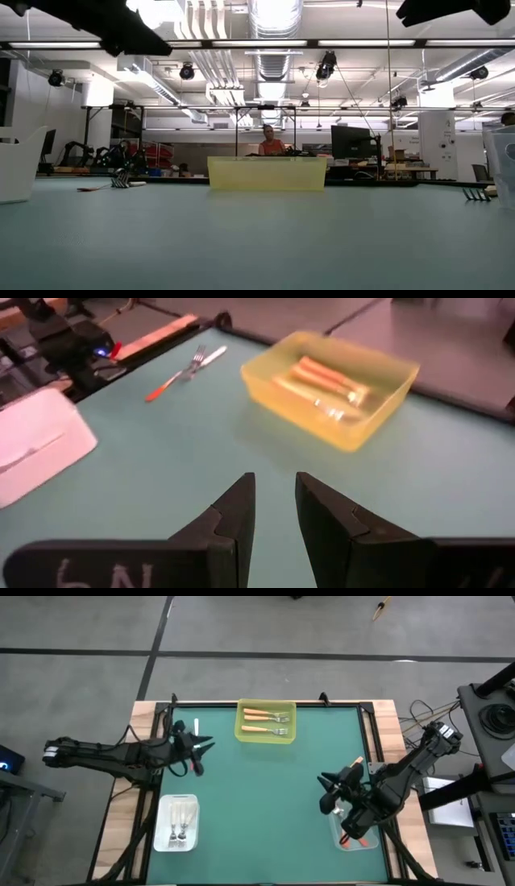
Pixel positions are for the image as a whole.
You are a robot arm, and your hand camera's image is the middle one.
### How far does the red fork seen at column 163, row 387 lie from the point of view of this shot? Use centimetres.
Roughly 58.9 centimetres.

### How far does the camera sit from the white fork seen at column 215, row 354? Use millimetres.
Roughly 655 millimetres.

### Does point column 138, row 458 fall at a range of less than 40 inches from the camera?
Yep.

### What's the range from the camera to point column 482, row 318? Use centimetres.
Roughly 221.3 centimetres.

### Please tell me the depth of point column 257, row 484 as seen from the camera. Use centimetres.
Roughly 38.9 centimetres.

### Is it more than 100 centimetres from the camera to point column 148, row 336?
Nope.

